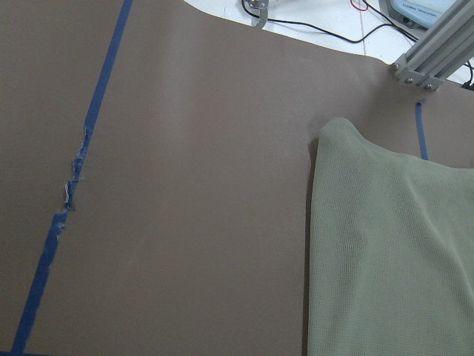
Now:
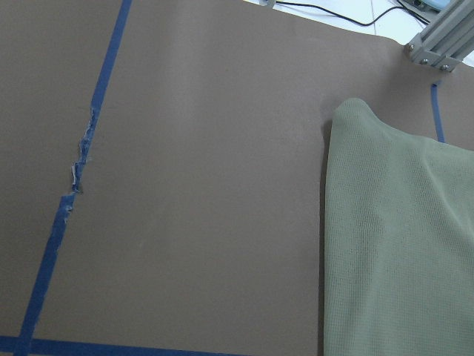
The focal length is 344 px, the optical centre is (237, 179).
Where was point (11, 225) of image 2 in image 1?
[5, 243]
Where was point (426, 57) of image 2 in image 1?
[411, 77]
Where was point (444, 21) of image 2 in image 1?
[427, 42]
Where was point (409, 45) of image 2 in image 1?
[394, 65]
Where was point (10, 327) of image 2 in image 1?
[3, 341]
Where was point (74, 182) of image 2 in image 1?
[67, 200]
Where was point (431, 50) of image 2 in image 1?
[415, 70]
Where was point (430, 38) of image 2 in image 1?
[415, 58]
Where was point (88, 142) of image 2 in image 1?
[81, 161]
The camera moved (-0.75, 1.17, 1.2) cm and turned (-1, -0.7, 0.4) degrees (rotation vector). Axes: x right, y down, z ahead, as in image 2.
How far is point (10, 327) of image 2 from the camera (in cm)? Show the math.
Match in image 1: (3, 341)
Lens distortion: small
Without the rotation = (3, 341) rotated by (1, 0.7, -0.4) degrees = (12, 334)
Disparity in y = 334 − 327 = 7 px, too small to triangulate
Depth by eye ≈ 24.2 cm
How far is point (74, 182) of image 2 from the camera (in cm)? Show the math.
Match in image 1: (67, 200)
Lens distortion: small
Without the rotation = (67, 200) rotated by (1, 0.7, -0.4) degrees = (72, 195)
Disparity in y = 195 − 182 = 13 px
Pixels from centre = 195 − 179 = 16 px
Depth = (focal length × move down − pixels from centre × move ahead) / disparity = (344 × 1.17 − 16 × 1.2) / 13 = (402.48 − 19.2) / 13 = 383.28 / 13 = 29.5 cm
